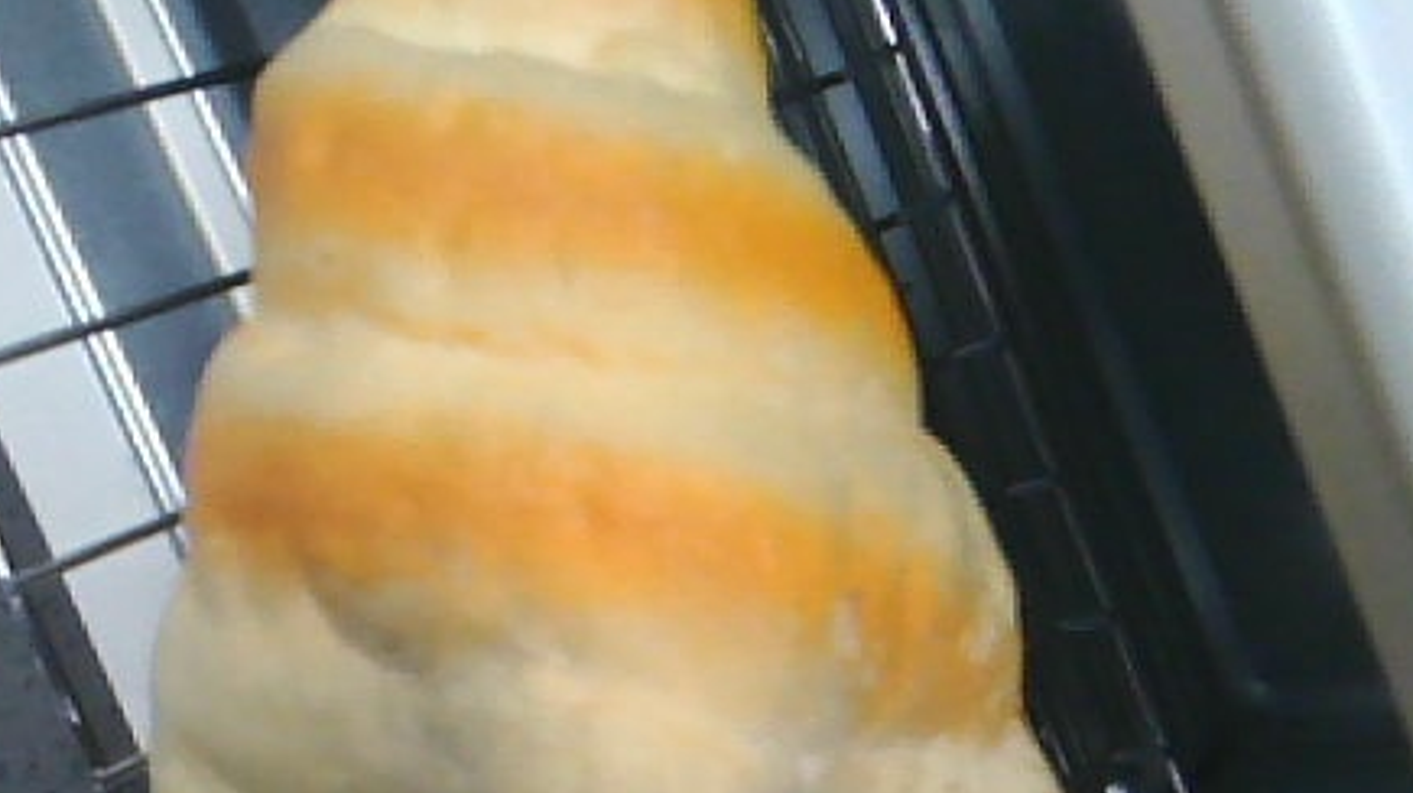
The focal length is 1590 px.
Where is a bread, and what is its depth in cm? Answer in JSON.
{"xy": [596, 606], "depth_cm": 10.4}
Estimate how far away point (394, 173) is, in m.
0.11
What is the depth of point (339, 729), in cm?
10.7
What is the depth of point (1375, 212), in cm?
11.8
